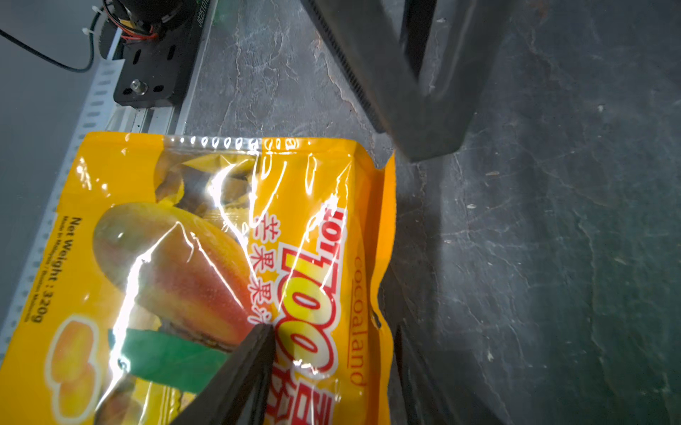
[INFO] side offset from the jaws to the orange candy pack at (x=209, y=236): 5.4 cm to the left
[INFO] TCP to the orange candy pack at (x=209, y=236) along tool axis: 2.2 cm
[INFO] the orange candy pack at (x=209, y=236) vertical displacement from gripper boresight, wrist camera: 3.2 cm up
